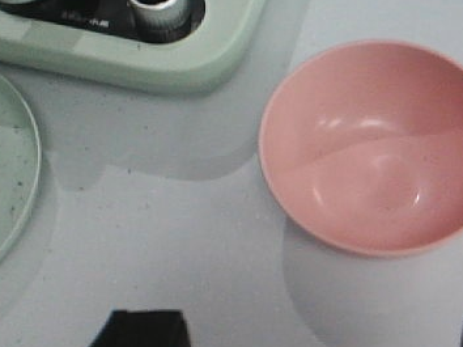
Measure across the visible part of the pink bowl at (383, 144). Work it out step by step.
Physical size ≈ 12.6 cm
Opposite edges: (320, 54), (444, 240)
Size in the image = sqrt((444 - 320)^2 + (240 - 54)^2) = 224 px
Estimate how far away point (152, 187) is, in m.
0.40
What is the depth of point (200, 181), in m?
0.41
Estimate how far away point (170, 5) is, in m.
0.36
